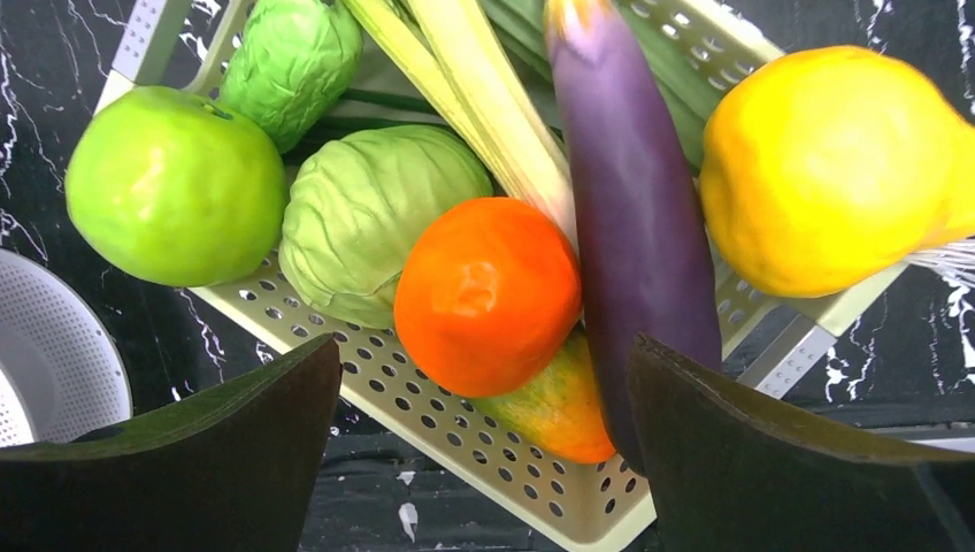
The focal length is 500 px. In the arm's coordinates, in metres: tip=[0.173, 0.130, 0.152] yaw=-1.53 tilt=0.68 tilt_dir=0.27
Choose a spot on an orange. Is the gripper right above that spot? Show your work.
Orange: at (489, 293)
Where the gripper would land: (490, 329)
Gap right in the picture ≈ -0.001 m
Gap up in the picture ≈ 0.012 m
Picture right, in the arm's axes = (cos(yaw), sin(yaw)) = (cos(-1.53), sin(-1.53)) = (0.041, -0.999)
Picture up, in the arm's axes = (-sin(yaw), cos(yaw)) = (0.999, 0.041)
Move = gap right × picture right + gap up × picture up = -0.001 × (0.041, -0.999) + 0.012 × (0.999, 0.041) = (0.012, 0.001) m
Goal = tip + move = (0.173, 0.130) + (0.012, 0.001) = (0.185, 0.131) m
Distance to move = √(0.012² + 0.001²) = 0.012 m
Lined up (within 0.02 m)? 0.012 < 0.02, so yes
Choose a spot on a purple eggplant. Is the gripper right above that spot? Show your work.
Purple eggplant: at (632, 217)
Where the gripper would land: (490, 329)
Gap right in the picture ≈ 0.045 m
Gap up in the picture ≈ 0.035 m
Picture right, in the arm's axes = (cos(yaw), sin(yaw)) = (cos(-1.53), sin(-1.53)) = (0.041, -0.999)
Picture up, in the arm's axes = (-sin(yaw), cos(yaw)) = (0.999, 0.041)
Move = gap right × picture right + gap up × picture up = 0.045 × (0.041, -0.999) + 0.035 × (0.999, 0.041) = (0.037, -0.044) m
Goal = tip + move = (0.173, 0.130) + (0.037, -0.044) = (0.210, 0.086) m
Distance to move = √(0.037² + (-0.044)²) = 0.057 m
Lined up (within 0.02 m)? 0.057 ≥ 0.02, so no
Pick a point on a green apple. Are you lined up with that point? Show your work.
Green apple: at (173, 190)
Where the gripper would land: (490, 329)
Gap right in the picture ≈ -0.113 m
Gap up in the picture ≈ 0.046 m
Picture right, in the arm's axes = (cos(yaw), sin(yaw)) = (cos(-1.53), sin(-1.53)) = (0.041, -0.999)
Picture up, in the arm's axes = (-sin(yaw), cos(yaw)) = (0.999, 0.041)
Move = gap right × picture right + gap up × picture up = -0.113 × (0.041, -0.999) + 0.046 × (0.999, 0.041) = (0.041, 0.115) m
Goal = tip + move = (0.173, 0.130) + (0.041, 0.115) = (0.214, 0.245) m
Distance to move = √(0.041² + 0.115²) = 0.122 m
Lined up (within 0.02 m)? 0.122 ≥ 0.02, so no
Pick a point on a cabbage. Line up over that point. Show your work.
Cabbage: at (368, 217)
Where the gripper would land: (490, 329)
Gap right in the picture ≈ -0.048 m
Gap up in the picture ≈ 0.035 m
Picture right, in the arm's axes = (cos(yaw), sin(yaw)) = (cos(-1.53), sin(-1.53)) = (0.041, -0.999)
Picture up, in the arm's axes = (-sin(yaw), cos(yaw)) = (0.999, 0.041)
Move = gap right × picture right + gap up × picture up = -0.048 × (0.041, -0.999) + 0.035 × (0.999, 0.041) = (0.033, 0.049) m
Goal = tip + move = (0.173, 0.130) + (0.033, 0.049) = (0.206, 0.179) m
Distance to move = √(0.033² + 0.049²) = 0.059 m
Lined up to begin with (within 0.02 m)? 0.059 ≥ 0.02, so no
